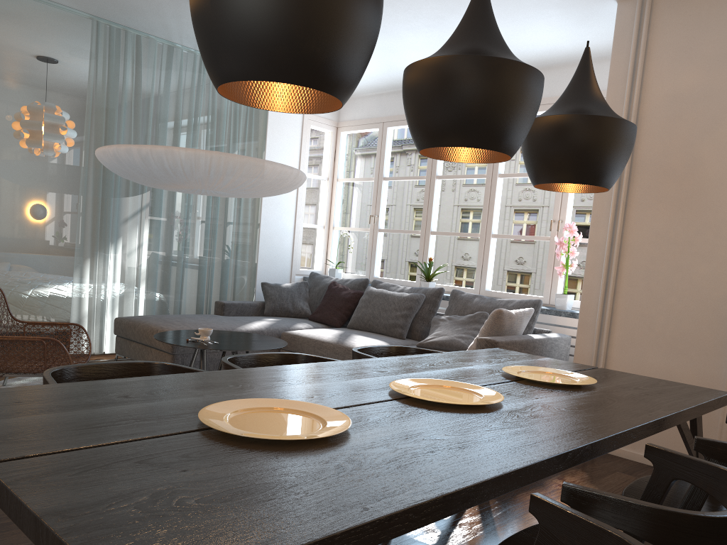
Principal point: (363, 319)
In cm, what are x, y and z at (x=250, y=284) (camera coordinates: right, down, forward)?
(-115, -35, 639)

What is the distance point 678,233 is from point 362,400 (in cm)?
269

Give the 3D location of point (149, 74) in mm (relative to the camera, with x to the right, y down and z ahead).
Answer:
(-1823, -2092, 5346)

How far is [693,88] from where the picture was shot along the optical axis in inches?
140

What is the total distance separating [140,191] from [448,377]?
4079 millimetres

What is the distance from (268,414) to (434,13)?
370 cm

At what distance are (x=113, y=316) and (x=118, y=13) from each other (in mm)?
2419

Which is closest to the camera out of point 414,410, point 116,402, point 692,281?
point 116,402

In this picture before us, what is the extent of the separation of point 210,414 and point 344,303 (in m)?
4.29

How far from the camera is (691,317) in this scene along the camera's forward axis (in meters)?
3.59

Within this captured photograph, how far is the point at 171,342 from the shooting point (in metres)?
3.76

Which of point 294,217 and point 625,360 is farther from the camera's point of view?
point 294,217

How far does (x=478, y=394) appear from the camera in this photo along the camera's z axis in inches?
78.5

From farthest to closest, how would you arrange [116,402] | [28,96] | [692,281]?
[28,96] → [692,281] → [116,402]

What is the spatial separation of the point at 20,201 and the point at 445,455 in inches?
179

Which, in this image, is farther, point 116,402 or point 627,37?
point 627,37

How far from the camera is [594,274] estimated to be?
3.98 metres

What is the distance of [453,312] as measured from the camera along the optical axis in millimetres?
5057

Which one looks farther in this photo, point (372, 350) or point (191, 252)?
point (191, 252)

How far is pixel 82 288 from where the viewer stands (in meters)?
5.19

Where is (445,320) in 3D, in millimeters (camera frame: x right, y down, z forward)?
(644, 6, 4927)

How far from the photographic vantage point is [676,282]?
364 cm

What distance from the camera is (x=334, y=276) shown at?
6645 mm
